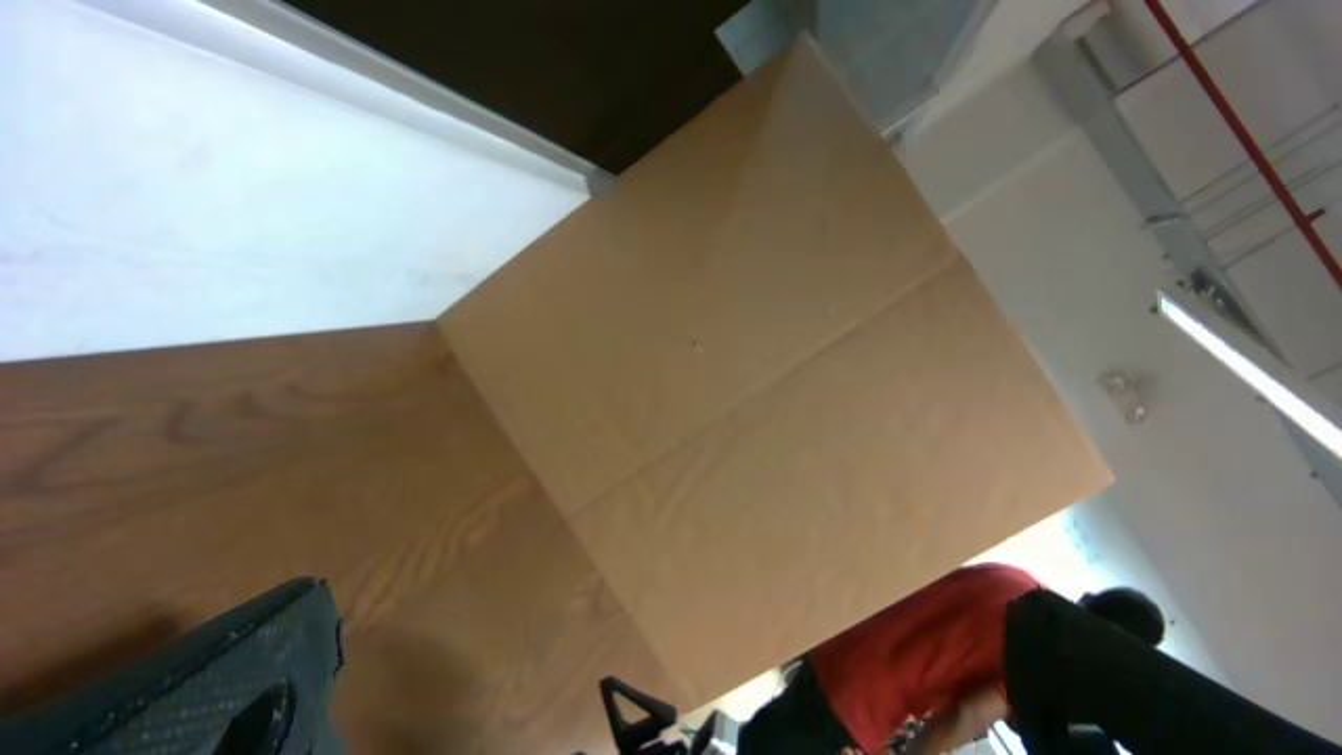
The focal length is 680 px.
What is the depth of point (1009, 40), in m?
2.359
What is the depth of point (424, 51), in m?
0.599
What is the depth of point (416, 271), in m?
0.938
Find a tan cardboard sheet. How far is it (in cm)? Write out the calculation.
Pixel: (743, 355)
Edges: (628, 174), (901, 595)
Size in the image = √((901 - 628)² + (595 - 174)²) = 502 px
Actual size ≈ 80.6 cm
Depth = focal length × actual size / size in the image = 680 × 80.6 / 502 = 109.2 cm
